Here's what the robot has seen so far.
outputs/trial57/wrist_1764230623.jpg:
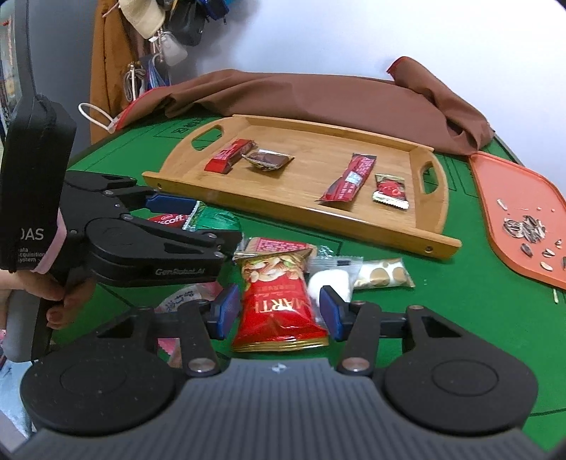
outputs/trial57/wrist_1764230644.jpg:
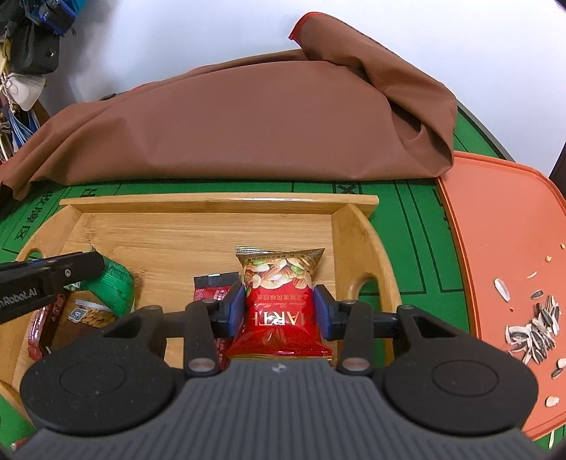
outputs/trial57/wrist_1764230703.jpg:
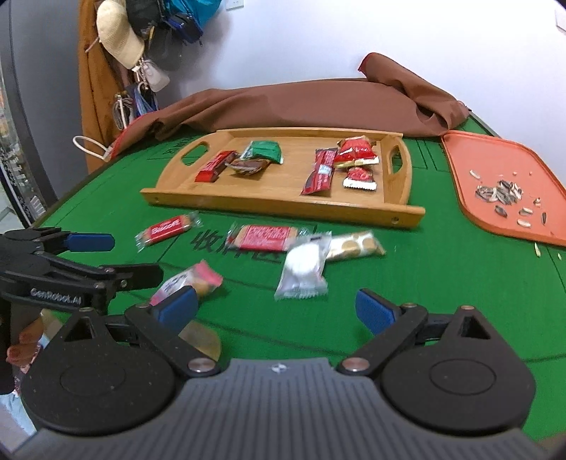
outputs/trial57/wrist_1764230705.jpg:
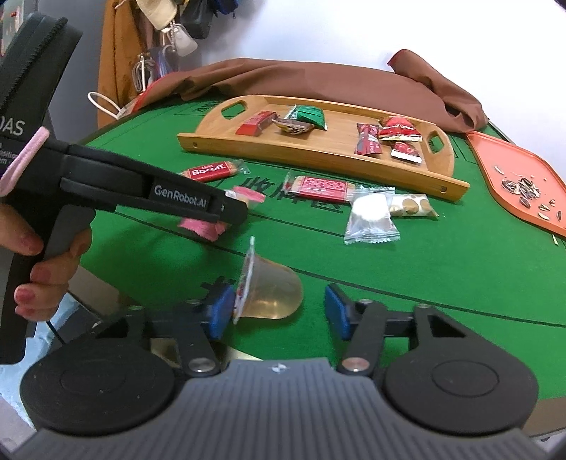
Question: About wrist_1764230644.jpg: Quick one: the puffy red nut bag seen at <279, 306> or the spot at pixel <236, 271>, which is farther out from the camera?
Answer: the spot at pixel <236, 271>

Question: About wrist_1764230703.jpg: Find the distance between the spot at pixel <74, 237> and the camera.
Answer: 0.203 m

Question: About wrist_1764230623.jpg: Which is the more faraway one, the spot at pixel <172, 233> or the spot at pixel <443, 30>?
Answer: the spot at pixel <443, 30>

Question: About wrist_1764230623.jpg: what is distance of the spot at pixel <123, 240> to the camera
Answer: 0.124 m

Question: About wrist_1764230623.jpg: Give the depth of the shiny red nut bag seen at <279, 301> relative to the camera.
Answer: 0.162 m

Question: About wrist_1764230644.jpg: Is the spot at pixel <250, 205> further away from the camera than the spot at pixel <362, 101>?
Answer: no

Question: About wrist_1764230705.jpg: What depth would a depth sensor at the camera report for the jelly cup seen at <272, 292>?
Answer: 0.131 m

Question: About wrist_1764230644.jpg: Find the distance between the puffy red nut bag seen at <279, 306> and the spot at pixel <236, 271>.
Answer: 0.081 m

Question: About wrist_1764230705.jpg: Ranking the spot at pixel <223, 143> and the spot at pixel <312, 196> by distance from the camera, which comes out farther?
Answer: the spot at pixel <223, 143>

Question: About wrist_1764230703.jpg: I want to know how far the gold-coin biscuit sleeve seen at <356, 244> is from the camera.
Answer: 0.242 m

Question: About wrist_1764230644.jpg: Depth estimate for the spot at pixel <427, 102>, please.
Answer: 0.296 m

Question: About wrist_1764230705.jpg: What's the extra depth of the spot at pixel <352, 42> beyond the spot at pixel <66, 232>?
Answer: 0.738 m

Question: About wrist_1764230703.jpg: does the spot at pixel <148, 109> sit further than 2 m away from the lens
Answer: no

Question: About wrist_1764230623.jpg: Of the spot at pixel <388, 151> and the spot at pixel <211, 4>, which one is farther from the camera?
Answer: the spot at pixel <211, 4>

